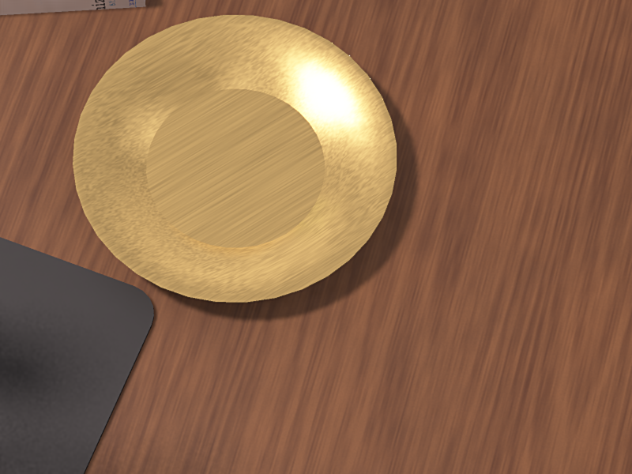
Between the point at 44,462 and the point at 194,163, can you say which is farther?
the point at 194,163

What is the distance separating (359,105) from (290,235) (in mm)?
68

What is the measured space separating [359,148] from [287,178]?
35mm

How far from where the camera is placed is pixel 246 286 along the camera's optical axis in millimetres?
926

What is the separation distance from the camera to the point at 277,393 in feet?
3.021

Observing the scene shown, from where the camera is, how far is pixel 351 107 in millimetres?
966

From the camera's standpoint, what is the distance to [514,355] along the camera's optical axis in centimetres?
93.0

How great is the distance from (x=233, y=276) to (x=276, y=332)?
1.21 inches

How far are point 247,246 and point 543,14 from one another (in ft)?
0.600

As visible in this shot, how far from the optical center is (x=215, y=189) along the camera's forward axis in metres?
0.957

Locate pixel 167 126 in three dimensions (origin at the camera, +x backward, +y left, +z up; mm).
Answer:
(-970, 67, 50)

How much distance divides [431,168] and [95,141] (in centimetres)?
15.1

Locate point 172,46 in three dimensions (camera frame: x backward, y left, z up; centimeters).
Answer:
(-97.6, 6.5, 8.6)

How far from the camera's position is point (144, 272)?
92.6 centimetres

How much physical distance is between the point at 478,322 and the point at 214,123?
0.493 feet

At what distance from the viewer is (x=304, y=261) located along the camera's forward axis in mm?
933

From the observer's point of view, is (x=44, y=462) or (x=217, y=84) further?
(x=217, y=84)

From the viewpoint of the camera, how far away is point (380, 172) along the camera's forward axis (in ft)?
3.116

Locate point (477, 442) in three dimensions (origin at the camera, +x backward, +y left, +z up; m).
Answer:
(-0.913, -0.069, -0.087)

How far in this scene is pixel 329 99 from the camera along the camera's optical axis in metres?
0.970
